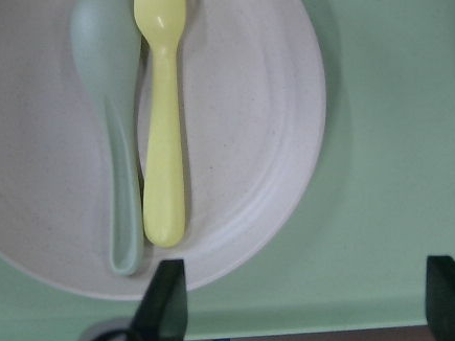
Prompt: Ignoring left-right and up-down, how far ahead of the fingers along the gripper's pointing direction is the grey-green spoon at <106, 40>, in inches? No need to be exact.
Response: 4

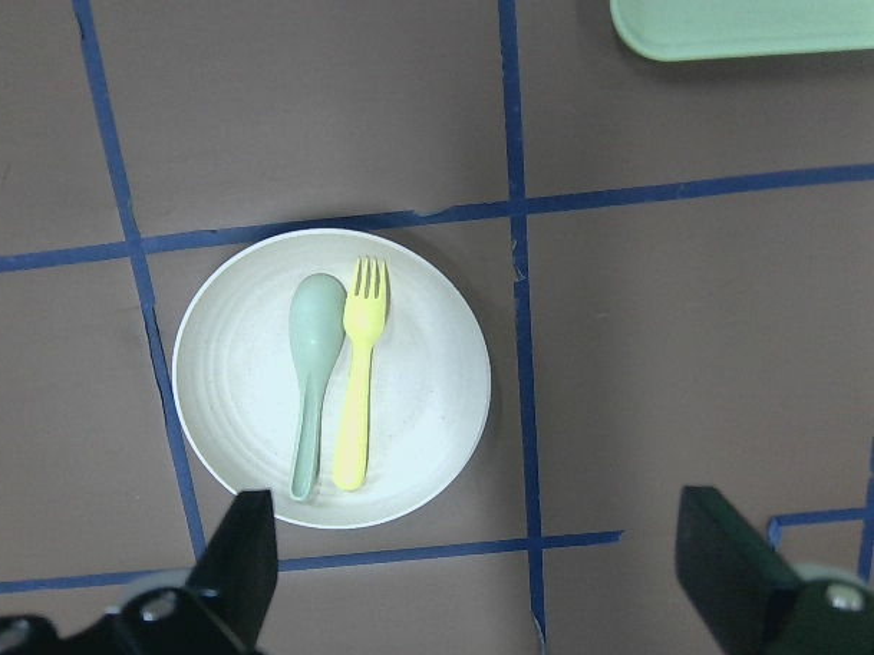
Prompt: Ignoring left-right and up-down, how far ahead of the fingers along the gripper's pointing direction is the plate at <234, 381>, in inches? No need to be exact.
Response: 11

